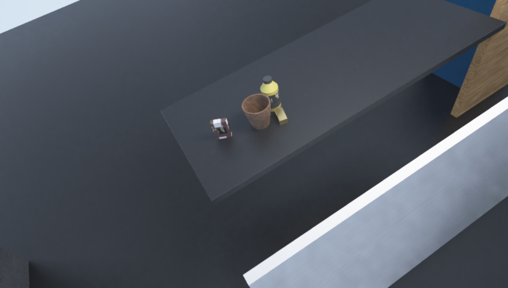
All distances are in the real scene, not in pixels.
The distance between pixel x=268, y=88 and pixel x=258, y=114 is 4 in.
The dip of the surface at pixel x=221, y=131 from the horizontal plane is 90 degrees.
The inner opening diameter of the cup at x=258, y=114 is 3 in.
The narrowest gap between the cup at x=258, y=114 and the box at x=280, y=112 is 1 in.
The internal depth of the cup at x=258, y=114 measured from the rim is 4 in.
